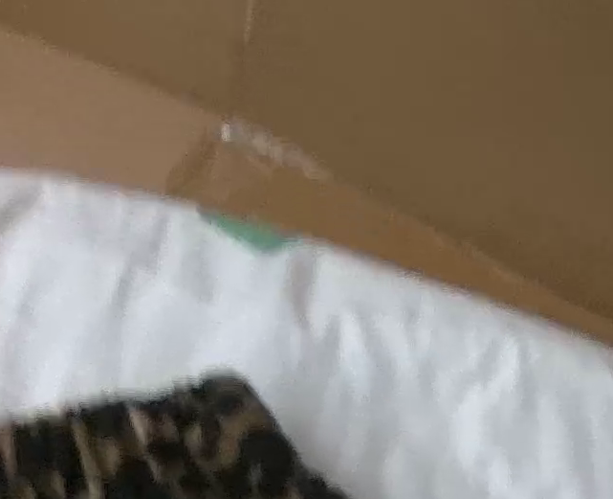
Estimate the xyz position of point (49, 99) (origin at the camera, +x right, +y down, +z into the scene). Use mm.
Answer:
(-129, -80, 332)

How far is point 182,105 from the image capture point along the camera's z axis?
0.333 metres

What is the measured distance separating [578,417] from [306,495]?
0.108m

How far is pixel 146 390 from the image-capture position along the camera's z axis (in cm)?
22.6

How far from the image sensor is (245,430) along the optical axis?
0.184 m

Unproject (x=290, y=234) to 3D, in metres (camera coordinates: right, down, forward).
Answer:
(-0.006, -0.006, 0.279)

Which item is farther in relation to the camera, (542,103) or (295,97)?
(295,97)

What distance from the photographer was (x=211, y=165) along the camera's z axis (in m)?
0.306

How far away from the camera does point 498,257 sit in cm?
28.5

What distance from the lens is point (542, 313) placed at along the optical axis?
0.270 meters

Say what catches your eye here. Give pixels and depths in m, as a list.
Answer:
- cardboard box wall [568,57]: 0.216 m
- white bedsheet [42,306]: 0.237 m

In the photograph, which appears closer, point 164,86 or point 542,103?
point 542,103

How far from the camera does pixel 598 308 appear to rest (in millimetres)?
273

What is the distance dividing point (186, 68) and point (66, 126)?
61 millimetres

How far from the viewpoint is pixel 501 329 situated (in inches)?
9.74

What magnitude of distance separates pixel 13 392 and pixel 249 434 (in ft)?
0.302

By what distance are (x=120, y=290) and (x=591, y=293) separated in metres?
0.182
